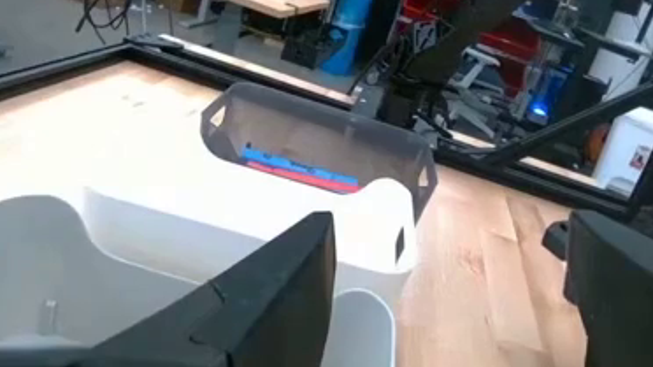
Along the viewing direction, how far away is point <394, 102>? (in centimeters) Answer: 74.3 cm
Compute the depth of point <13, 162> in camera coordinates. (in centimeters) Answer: 48.0 cm
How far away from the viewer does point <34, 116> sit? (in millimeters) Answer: 561 mm
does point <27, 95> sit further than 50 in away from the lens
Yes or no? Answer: no
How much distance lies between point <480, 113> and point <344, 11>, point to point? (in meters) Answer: 1.256 m
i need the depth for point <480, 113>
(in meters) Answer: 4.169 m
